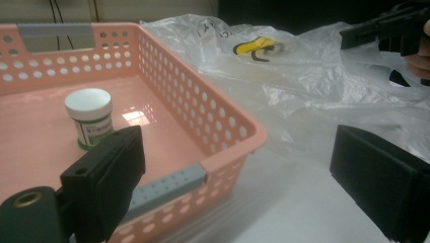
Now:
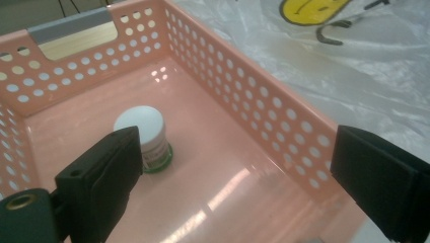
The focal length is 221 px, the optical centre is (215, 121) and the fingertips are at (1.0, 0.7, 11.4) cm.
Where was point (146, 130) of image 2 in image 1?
[88, 102]
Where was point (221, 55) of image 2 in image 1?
[177, 70]
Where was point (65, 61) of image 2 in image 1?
[42, 56]
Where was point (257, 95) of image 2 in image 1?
[199, 101]
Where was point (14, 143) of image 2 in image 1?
out of view
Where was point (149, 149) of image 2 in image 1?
[90, 119]
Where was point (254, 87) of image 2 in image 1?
[198, 94]
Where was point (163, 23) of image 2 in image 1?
[136, 46]
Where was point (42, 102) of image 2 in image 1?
[7, 87]
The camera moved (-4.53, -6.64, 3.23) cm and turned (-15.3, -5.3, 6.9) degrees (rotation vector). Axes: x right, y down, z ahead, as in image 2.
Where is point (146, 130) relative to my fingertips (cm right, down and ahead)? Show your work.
Same point in image 1: (88, 102)
Lens distortion: small
Without the rotation = (88, 102) rotated by (15.3, 5.3, -6.9) degrees = (104, 57)
Shift in y = 57 - 130 = -73 px
Pixels from centre = 57 - 121 = -64 px
Depth = (focal length × move down - pixels from centre × move ahead) / shift = (221 × (-6.64) - (-64) × 3.23) / (-73) = (-1467.44 - (-206.72)) / (-73) = -1260.72 / (-73) = 17.3 cm
Right of the camera = (x - centre x) × depth / focal length = (146 - 215) × 17.3 / 221 = -5.4 cm
Down from the camera = (y - centre y) × depth / focal length = (130 - 121) × 17.3 / 221 = 0.7 cm
From the fingertips = (right, down, depth) - fingertips = (-5.4, 0.7, 17.3) - (1.0, 0.7, 11.4) = (-6.4, 0.0, 5.9) cm
Would the fingertips close on that exact spot? no
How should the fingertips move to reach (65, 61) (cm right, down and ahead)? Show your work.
Same point in image 1: (42, 56)
Lens distortion: small
Without the rotation = (42, 56) rotated by (15.3, 5.3, -6.9) degrees = (47, 14)
Shift in y = 14 - 61 = -47 px
Pixels from centre = 14 - 121 = -107 px
Depth = (focal length × move down - pixels from centre × move ahead) / shift = (221 × (-6.64) - (-107) × 3.23) / (-47) = (-1467.44 - (-345.61)) / (-47) = -1121.83 / (-47) = 23.9 cm
Right of the camera ≈ -16.4 cm
Down from the camera ≈ -6.6 cm
From the fingertips = (right, down, depth) - fingertips = (-16.4, -6.6, 23.9) - (1.0, 0.7, 11.4) = (-17.4, -7.3, 12.5) cm
Would the fingertips close on that exact spot? no
